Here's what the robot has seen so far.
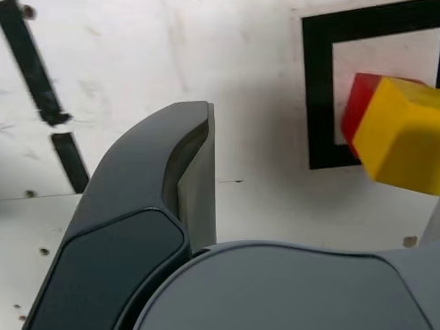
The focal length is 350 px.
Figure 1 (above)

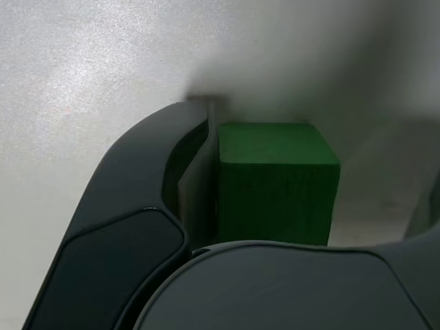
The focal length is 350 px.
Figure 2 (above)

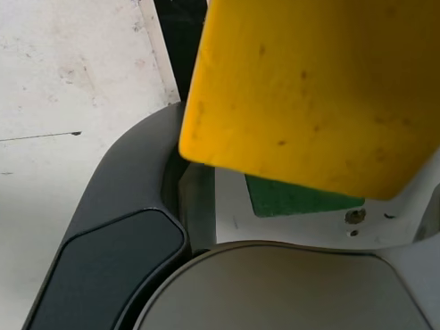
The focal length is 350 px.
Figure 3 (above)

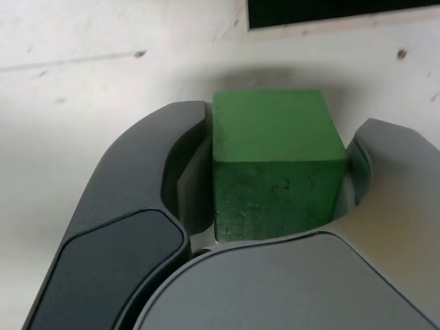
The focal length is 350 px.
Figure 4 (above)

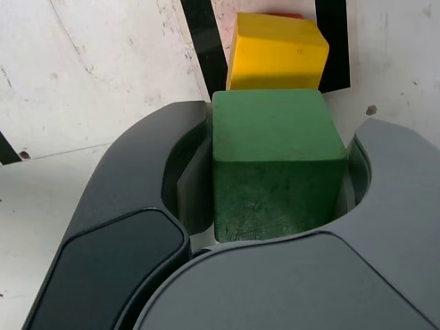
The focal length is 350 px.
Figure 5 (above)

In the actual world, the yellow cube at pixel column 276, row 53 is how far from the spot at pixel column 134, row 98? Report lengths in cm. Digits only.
13.2

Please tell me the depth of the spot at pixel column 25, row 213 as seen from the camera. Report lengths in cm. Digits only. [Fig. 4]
22.9

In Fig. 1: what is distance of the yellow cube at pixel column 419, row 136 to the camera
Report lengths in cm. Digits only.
15.2

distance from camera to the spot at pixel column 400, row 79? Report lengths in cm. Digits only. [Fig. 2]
13.4

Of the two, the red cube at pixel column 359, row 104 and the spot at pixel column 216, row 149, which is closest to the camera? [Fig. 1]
red cube at pixel column 359, row 104

